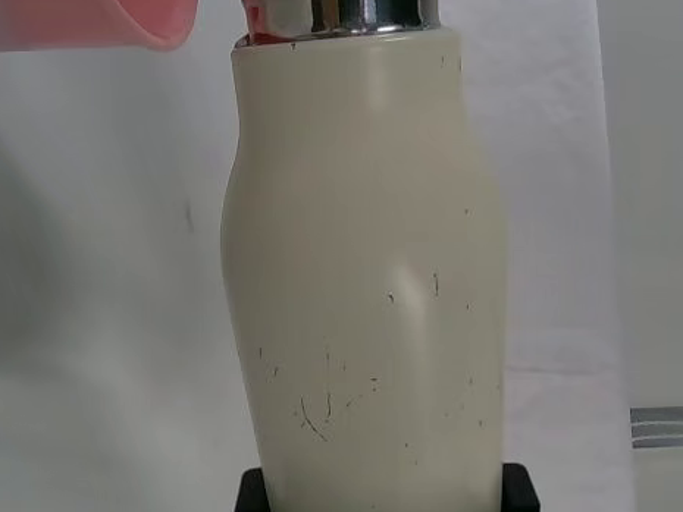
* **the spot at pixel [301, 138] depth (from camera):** 10.8 centimeters
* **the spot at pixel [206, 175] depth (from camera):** 37.3 centimeters
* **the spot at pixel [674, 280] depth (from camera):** 65.8 centimeters
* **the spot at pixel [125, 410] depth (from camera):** 25.3 centimeters
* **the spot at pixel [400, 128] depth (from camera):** 10.7 centimeters
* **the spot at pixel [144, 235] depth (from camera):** 28.9 centimeters
